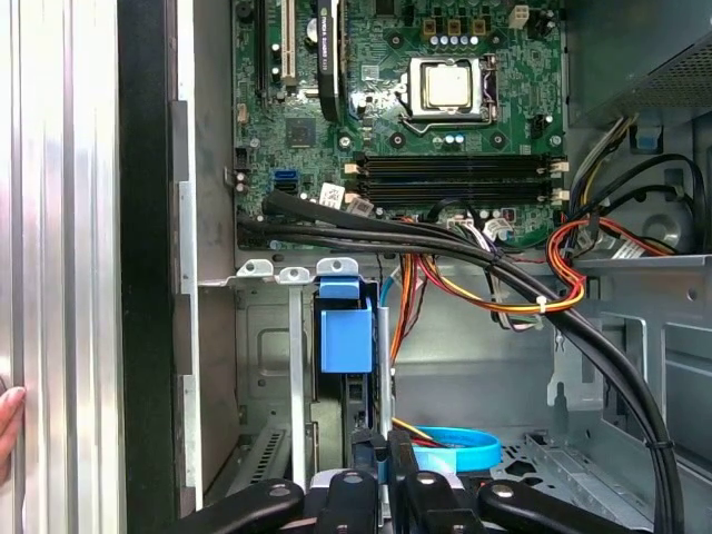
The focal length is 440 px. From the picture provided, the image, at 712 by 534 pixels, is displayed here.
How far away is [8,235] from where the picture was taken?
1.101 ft

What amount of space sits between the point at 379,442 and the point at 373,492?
0.153 ft

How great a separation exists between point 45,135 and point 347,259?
30.0 cm

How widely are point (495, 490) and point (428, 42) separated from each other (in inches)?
12.33

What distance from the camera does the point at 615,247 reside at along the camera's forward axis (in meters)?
0.324

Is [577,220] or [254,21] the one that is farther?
[254,21]

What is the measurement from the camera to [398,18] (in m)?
0.325

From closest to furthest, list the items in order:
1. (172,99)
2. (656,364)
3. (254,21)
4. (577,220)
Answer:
(172,99) < (656,364) < (577,220) < (254,21)

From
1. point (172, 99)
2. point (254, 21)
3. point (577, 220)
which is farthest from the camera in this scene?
point (254, 21)

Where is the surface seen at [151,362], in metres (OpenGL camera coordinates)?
(-0.077, -0.034, -0.165)

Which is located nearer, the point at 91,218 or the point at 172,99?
the point at 172,99

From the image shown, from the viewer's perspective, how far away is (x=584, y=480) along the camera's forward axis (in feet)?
0.877

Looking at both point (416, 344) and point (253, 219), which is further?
point (416, 344)

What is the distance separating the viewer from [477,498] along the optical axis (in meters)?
0.106

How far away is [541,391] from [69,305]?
37.3 cm

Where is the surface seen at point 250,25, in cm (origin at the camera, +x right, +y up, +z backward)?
(-7.8, 18.3, -32.2)

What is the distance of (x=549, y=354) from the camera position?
1.126 feet

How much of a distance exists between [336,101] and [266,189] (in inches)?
3.42

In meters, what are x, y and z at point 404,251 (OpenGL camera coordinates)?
(0.028, 0.012, -0.258)

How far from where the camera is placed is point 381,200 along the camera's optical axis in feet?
1.043

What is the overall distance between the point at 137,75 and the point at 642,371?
28.5 centimetres

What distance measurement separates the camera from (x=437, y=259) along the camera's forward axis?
0.341 meters

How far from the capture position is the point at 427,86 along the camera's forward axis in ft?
1.056
